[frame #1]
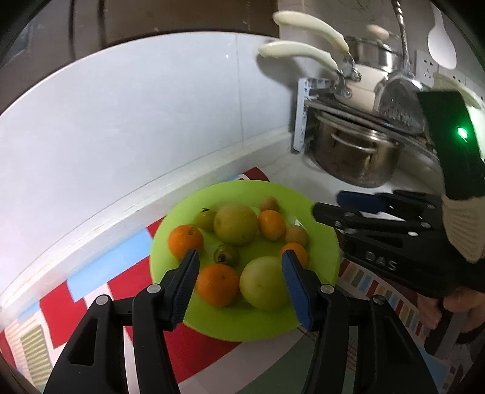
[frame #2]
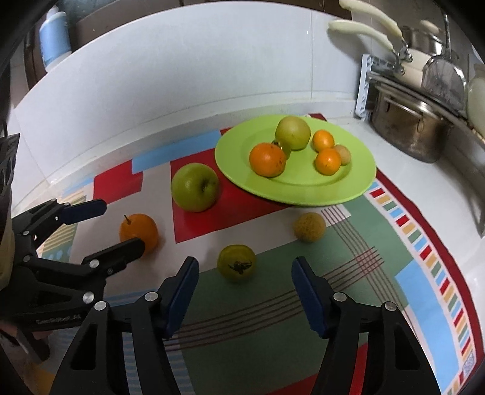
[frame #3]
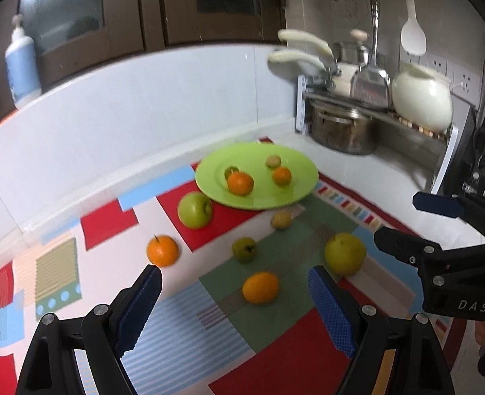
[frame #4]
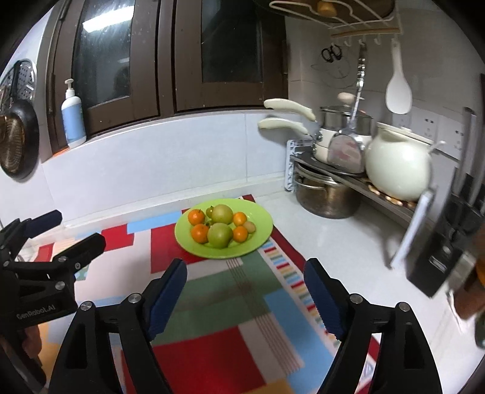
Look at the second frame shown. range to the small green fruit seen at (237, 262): 0.127 meters
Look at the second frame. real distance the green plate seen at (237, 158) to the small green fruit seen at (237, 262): 0.146 meters
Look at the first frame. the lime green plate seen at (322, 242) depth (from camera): 0.201 meters
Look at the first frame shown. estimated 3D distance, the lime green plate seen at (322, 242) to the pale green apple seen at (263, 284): 0.100 meters
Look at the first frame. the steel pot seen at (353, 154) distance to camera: 0.263 meters
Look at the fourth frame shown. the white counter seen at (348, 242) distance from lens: 0.370 meters
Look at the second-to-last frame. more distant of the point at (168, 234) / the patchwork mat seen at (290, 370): The point at (168, 234)
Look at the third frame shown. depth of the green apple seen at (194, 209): 0.265 meters
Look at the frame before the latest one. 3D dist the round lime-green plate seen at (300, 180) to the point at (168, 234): 0.233 meters
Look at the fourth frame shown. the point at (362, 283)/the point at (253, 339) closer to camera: The point at (253, 339)
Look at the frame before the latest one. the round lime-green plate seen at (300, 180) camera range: 0.352 meters
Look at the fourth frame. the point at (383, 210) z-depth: 0.456 meters
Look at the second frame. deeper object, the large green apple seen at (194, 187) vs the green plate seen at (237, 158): The green plate
